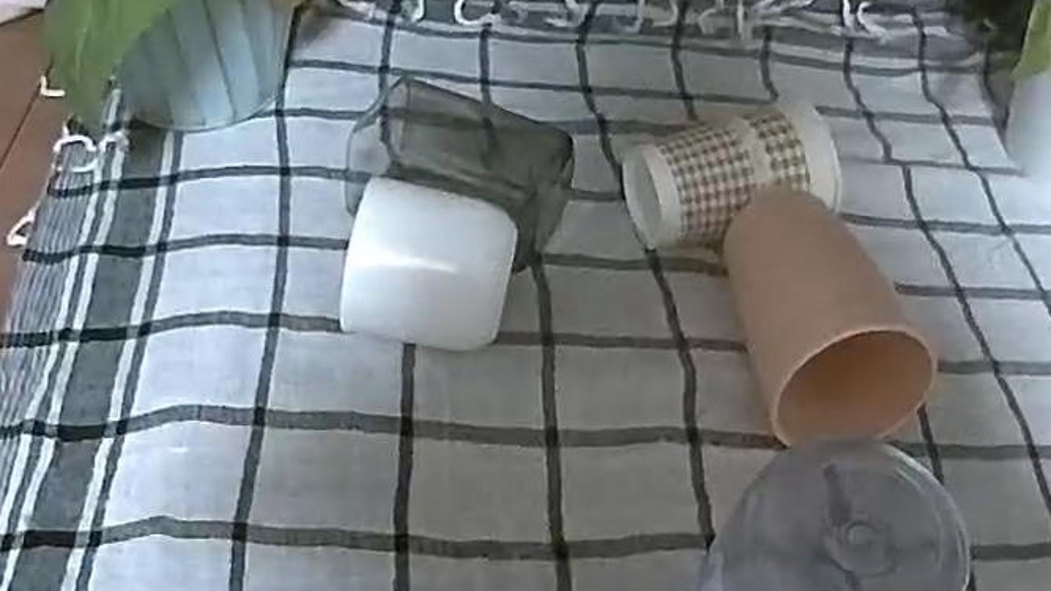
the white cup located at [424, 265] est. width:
6.4cm
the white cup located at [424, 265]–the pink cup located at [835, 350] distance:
18.5cm
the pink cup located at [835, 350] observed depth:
39.2cm
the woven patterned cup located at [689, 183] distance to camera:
42.8cm
